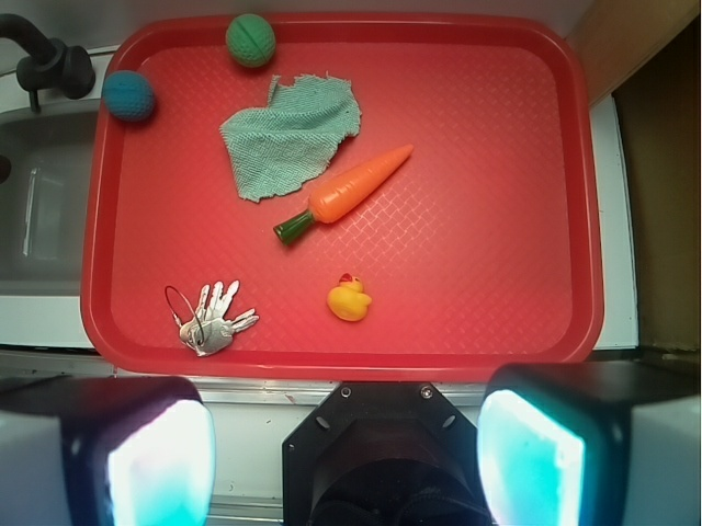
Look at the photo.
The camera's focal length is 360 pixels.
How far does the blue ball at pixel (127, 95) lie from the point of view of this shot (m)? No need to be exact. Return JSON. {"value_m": 0.28}
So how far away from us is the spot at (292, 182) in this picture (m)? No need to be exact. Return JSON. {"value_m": 0.30}
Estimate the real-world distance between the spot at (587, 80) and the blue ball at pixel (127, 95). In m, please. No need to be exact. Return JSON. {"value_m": 0.38}
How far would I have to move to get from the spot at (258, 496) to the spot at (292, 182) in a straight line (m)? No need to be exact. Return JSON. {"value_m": 0.26}
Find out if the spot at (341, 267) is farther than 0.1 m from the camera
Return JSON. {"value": true}
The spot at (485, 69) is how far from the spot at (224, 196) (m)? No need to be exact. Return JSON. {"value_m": 0.25}
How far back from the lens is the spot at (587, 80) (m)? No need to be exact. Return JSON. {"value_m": 0.28}
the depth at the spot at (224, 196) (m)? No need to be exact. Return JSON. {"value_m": 0.30}
